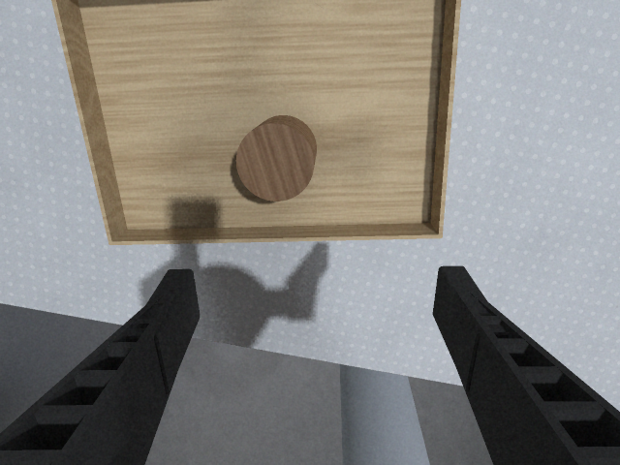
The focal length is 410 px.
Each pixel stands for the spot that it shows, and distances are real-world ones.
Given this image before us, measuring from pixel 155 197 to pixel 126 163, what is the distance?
0.031 m

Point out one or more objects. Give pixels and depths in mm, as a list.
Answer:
- cylinder [277, 158]: 239 mm
- tray [245, 72]: 269 mm

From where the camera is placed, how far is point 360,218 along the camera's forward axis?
302 mm

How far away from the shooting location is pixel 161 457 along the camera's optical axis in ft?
4.978

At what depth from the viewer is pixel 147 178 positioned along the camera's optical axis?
299mm

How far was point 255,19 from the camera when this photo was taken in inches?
10.16

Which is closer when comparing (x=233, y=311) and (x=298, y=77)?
(x=298, y=77)

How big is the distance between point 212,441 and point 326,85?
1.515 m

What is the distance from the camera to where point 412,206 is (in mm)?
297

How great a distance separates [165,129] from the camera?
0.285 meters

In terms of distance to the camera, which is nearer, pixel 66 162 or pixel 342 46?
pixel 342 46

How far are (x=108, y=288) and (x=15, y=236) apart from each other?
3.13 inches

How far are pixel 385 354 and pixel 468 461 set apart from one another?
4.597ft

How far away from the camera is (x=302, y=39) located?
26.1 cm

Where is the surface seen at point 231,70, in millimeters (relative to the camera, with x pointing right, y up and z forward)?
(-52, 106, 269)

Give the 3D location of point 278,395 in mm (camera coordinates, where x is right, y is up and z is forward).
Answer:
(-106, -549, 1386)

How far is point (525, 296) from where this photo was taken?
32.2 cm
